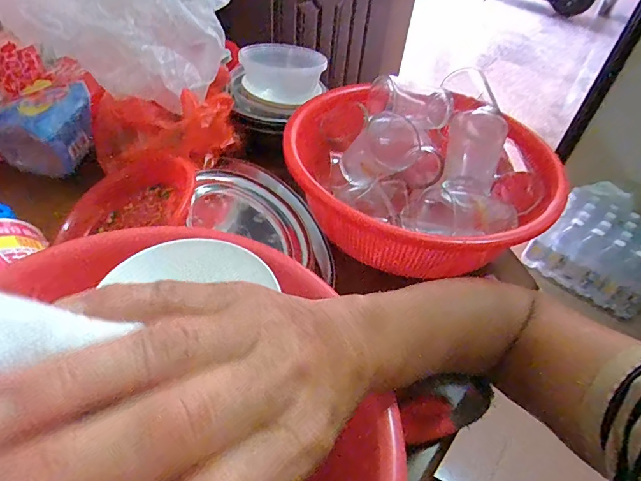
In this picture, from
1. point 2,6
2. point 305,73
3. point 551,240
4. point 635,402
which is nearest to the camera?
point 635,402

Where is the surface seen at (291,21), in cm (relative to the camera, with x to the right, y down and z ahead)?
(-8.5, -64.2, 124.6)

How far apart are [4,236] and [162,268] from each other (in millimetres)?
158

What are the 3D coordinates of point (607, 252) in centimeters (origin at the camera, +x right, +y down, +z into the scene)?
(93.3, 4.0, 138.1)

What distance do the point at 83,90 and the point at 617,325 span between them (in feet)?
5.879

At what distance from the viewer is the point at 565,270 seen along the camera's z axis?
1.490 metres

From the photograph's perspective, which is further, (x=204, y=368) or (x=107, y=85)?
(x=107, y=85)

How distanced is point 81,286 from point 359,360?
21.9cm

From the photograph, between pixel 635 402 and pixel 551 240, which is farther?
pixel 551 240

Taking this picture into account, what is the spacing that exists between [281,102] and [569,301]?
1.407 meters

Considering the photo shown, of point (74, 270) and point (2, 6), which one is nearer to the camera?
point (74, 270)

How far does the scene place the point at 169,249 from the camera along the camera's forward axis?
290 millimetres

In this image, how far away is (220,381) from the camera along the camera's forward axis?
0.387 feet

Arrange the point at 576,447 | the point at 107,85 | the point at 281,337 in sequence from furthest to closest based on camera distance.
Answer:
the point at 107,85, the point at 576,447, the point at 281,337

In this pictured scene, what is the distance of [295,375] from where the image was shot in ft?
0.454

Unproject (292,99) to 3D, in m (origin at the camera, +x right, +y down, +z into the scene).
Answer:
(-0.039, -0.194, 0.583)

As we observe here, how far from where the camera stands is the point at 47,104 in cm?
49.3

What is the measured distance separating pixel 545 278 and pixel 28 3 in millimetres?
1649

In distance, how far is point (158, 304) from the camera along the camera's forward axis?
138 mm

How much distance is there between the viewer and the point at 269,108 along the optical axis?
0.585 meters

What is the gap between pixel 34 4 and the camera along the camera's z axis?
41.1cm

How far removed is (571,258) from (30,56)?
60.82 inches

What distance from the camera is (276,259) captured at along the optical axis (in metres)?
0.328
